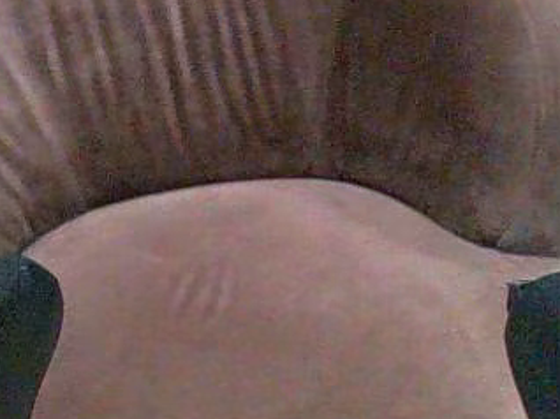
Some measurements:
greater camera distance (the surface at x=34, y=88, the empty sofa seat at x=254, y=351)	the surface at x=34, y=88
range to the surface at x=32, y=9	0.81 m
the surface at x=14, y=127 camera depth	0.81 m
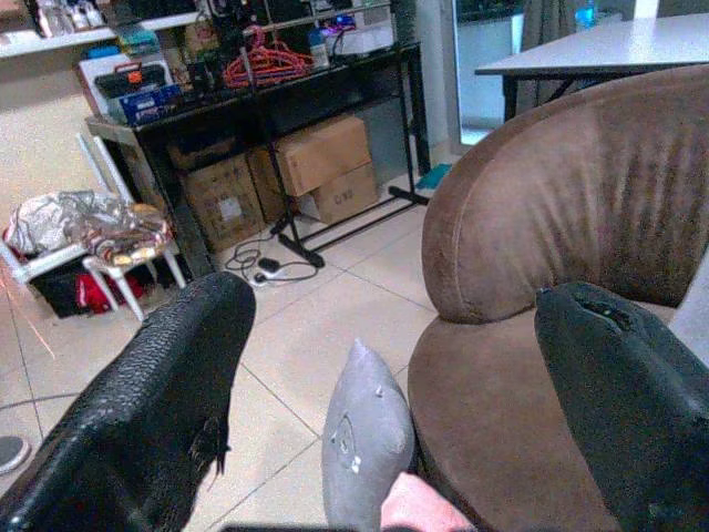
greater camera distance (the surface at x=666, y=438, the small grey pillow at x=367, y=438)	the small grey pillow at x=367, y=438
range to the surface at x=161, y=249	1.67 m
the surface at x=524, y=318 camera depth	0.80 m
